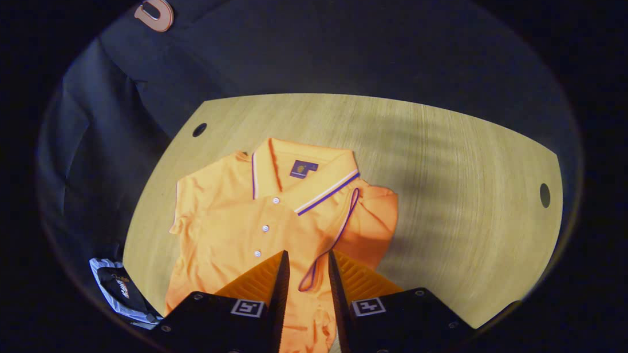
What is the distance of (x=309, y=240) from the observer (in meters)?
0.223

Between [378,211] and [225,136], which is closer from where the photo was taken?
[378,211]

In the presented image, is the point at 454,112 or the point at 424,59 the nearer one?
the point at 424,59

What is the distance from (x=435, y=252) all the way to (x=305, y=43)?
1.356 feet

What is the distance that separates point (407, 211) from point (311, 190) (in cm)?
13.4

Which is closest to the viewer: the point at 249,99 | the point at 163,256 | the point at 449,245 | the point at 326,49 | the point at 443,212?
the point at 449,245

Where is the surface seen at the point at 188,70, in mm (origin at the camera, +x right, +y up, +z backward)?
(-381, 373, -374)

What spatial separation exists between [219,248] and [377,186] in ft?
0.849

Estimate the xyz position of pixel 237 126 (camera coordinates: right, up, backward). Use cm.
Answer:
(-17.6, 13.4, -39.0)

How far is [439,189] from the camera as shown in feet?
0.705

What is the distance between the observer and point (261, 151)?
0.309 m

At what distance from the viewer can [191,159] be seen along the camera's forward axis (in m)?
0.384

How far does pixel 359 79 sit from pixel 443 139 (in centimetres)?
19.5

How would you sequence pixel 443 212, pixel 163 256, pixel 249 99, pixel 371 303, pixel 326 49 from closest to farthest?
1. pixel 371 303
2. pixel 443 212
3. pixel 326 49
4. pixel 163 256
5. pixel 249 99

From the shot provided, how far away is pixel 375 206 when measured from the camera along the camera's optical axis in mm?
214

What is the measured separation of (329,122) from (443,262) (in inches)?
12.35

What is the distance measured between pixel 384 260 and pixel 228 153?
354 mm

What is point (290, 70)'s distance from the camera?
0.322m

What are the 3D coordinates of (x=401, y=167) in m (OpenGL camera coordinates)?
(0.127, 0.014, -0.246)

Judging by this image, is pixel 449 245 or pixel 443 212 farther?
pixel 443 212

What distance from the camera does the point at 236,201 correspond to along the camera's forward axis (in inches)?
10.87

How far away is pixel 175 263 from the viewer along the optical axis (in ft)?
0.834

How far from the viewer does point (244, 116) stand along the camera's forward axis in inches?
15.69
